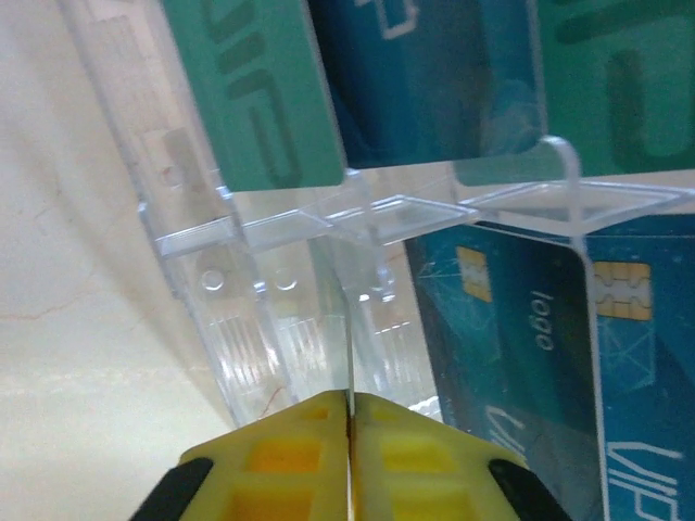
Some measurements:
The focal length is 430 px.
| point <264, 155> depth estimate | 3.7 inches. |
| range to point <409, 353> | 6.8 inches. |
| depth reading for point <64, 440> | 6.1 inches. |
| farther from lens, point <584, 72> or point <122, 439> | Point <122, 439>. |
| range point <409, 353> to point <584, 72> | 5.1 inches. |
